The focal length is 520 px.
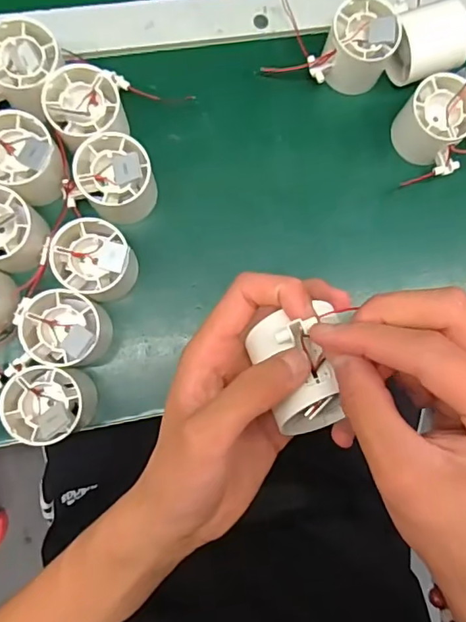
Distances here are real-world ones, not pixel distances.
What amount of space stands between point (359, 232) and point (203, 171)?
141mm

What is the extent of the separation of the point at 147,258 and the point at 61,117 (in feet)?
0.390

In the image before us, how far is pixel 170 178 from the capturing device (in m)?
0.436

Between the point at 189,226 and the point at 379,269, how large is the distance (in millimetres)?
165

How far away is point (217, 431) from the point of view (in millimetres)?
235

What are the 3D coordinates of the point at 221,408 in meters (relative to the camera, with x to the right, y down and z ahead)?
(-0.005, 0.045, 0.237)

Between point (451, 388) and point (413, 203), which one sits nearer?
point (451, 388)

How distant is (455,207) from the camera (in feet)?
1.450

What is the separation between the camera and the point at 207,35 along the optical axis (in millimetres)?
452

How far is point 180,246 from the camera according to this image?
17.23 inches

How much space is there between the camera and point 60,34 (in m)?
0.439

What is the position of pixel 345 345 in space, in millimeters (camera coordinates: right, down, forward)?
(48, 15, 219)

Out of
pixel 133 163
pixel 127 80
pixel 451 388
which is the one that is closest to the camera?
pixel 451 388

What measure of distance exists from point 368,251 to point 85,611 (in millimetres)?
327

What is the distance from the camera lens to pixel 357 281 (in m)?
0.438

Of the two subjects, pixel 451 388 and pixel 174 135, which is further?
pixel 174 135

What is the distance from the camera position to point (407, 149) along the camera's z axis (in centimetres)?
44.0

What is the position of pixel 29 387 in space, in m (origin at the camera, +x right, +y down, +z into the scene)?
(-0.140, 0.053, 0.370)

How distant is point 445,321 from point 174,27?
0.368 m

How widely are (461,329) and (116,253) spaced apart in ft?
0.807

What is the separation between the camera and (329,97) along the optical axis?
0.444 meters

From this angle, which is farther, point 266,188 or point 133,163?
point 266,188

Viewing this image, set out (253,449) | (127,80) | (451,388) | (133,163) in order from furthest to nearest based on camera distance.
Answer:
(127,80)
(133,163)
(253,449)
(451,388)
